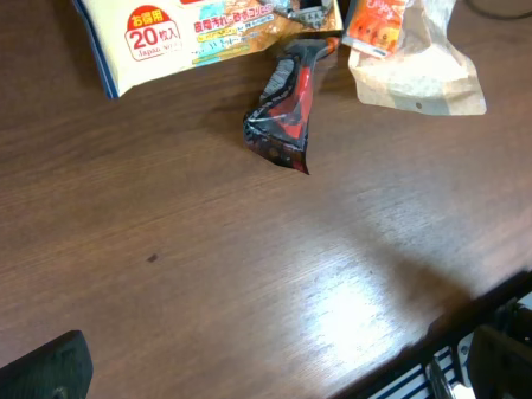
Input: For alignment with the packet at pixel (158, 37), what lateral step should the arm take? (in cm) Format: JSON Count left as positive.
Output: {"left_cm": 9}
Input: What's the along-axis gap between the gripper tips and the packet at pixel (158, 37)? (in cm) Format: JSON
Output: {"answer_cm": 24}
